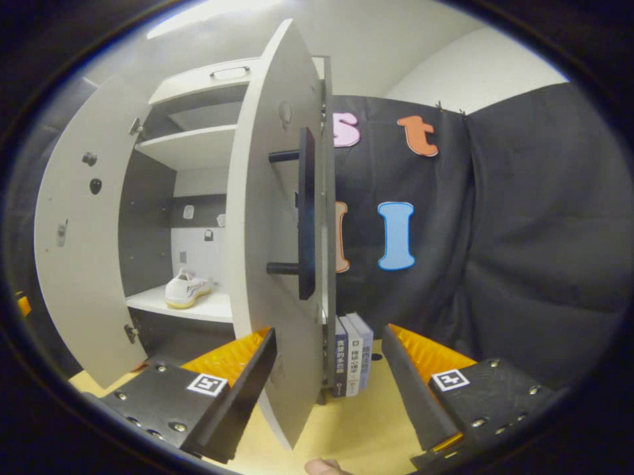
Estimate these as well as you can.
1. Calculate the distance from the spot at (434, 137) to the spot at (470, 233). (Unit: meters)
0.592 meters
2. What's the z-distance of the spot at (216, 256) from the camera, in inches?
25.4 inches
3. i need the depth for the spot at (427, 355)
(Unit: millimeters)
90 millimeters
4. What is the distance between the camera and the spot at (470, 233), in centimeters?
84.8 centimeters
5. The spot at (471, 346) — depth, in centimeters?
72.0 centimeters
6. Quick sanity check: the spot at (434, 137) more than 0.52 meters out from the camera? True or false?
True
